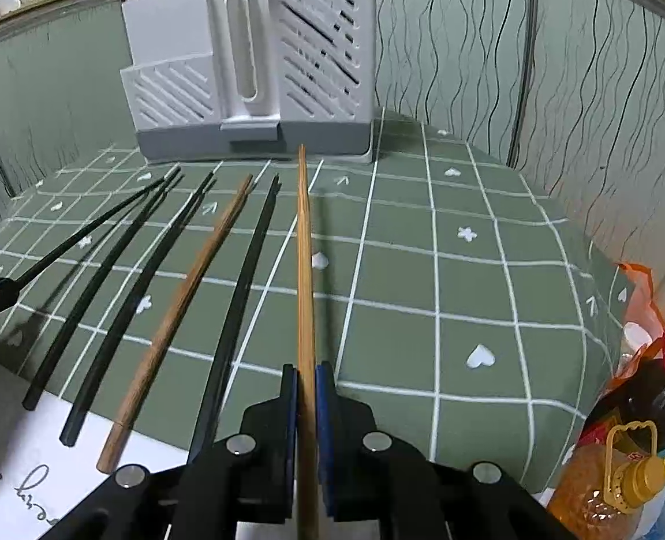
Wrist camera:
Query: What depth does the camera see the holder near (248, 72) at?
Result: The depth is 26.7cm.
Query: Estimate the camera's range to point (576, 138).
Result: 46.1cm or so.
Query: Which has the larger depth value, point (228, 40) or point (358, 334)?
Result: Point (228, 40), I'd say.
